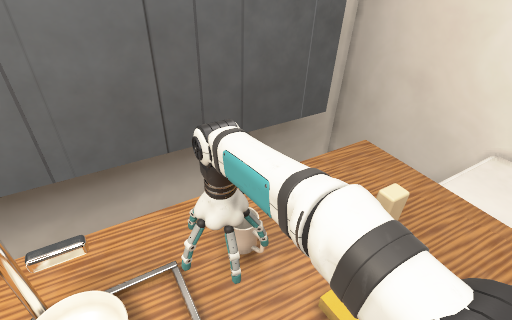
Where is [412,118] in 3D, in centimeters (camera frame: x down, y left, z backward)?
(-20.9, -78.8, -149.3)

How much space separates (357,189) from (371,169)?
87.6cm

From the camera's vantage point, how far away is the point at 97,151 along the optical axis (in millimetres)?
938

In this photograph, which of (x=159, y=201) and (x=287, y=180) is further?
(x=159, y=201)

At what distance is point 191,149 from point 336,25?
2.879ft

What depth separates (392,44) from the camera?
1.48m

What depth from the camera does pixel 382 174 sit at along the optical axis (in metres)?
1.04

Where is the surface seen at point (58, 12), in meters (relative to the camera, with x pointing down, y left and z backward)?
(-0.355, 0.476, -0.714)

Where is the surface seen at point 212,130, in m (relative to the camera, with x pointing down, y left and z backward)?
(-0.046, 0.067, -0.460)

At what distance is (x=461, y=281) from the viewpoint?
196 mm

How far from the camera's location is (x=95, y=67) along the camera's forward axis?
814 mm

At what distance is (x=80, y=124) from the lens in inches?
34.27

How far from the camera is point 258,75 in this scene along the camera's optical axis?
1100 millimetres

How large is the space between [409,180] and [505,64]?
59.9 centimetres

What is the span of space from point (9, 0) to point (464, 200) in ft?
4.38

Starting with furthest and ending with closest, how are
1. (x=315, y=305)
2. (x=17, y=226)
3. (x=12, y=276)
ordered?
(x=17, y=226) → (x=315, y=305) → (x=12, y=276)

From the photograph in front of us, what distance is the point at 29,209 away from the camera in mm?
1254

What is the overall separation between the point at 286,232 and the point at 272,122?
0.99 metres

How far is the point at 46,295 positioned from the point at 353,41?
173.5 cm

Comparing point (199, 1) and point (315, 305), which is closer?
point (315, 305)

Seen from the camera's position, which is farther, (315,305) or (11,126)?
(11,126)

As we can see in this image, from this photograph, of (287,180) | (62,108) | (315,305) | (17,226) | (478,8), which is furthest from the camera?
(17,226)

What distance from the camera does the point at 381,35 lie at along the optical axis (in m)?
1.52
